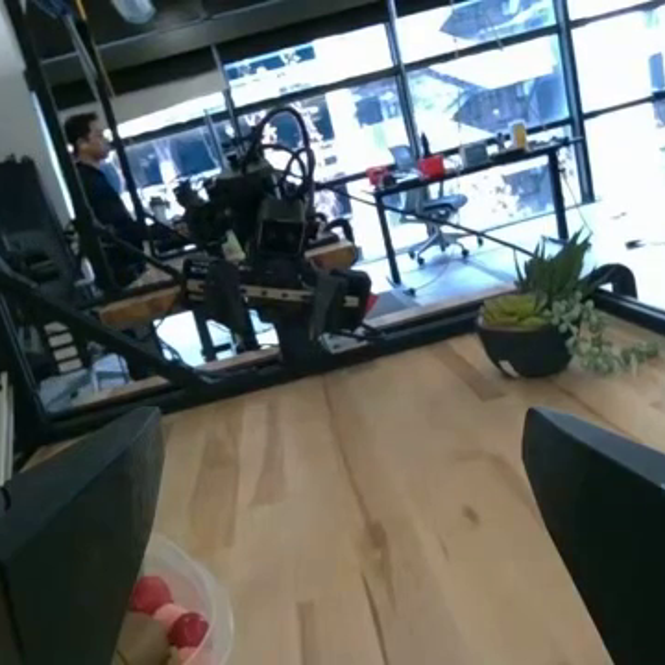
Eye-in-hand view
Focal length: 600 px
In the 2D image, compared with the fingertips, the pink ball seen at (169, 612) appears lower.
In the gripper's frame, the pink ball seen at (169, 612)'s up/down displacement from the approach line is 213 millimetres down.
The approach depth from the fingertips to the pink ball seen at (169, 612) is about 167 millimetres.
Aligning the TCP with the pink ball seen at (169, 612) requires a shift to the left.
